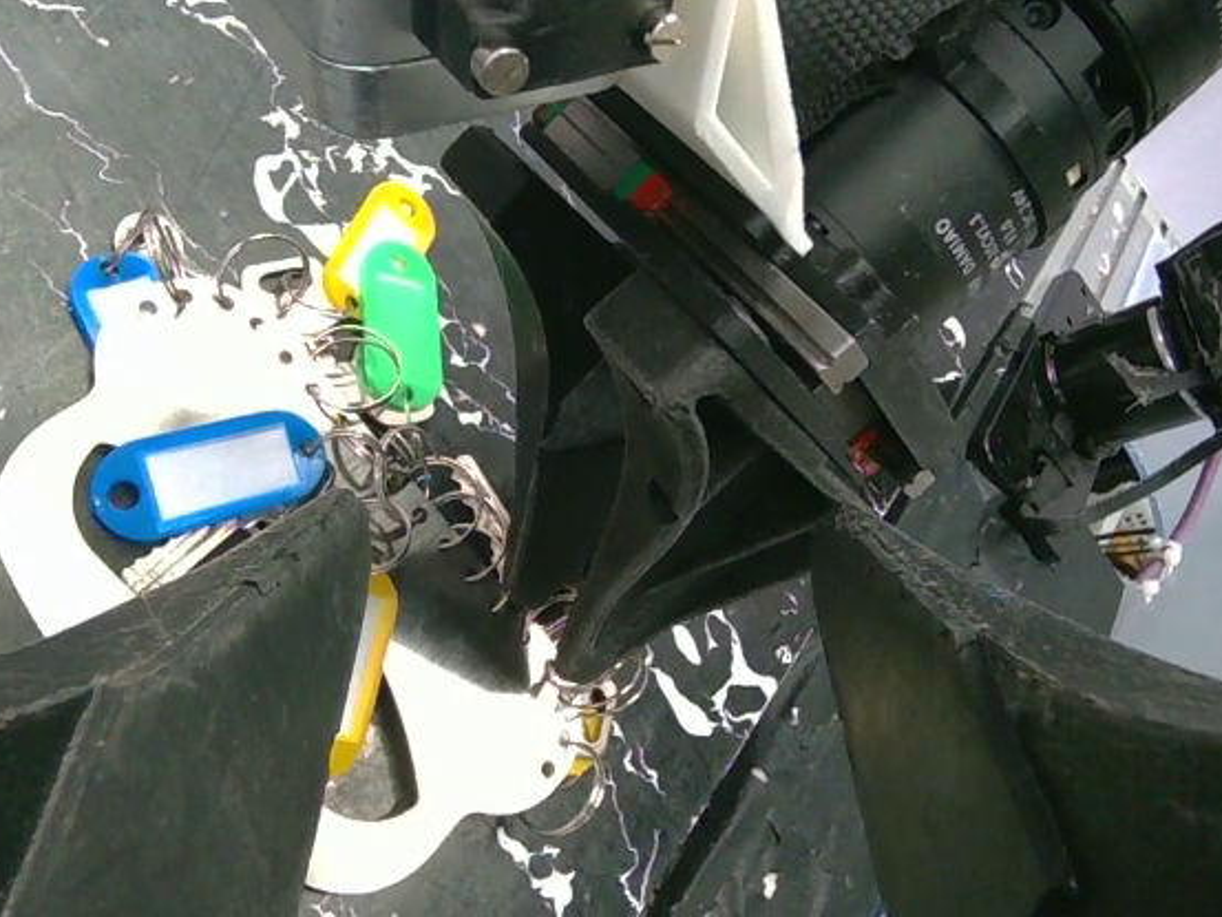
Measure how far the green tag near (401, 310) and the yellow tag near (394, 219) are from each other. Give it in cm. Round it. 3
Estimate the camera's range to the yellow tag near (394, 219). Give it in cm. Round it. 27
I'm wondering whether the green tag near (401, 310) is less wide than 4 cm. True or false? true
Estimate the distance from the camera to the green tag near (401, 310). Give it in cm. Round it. 25
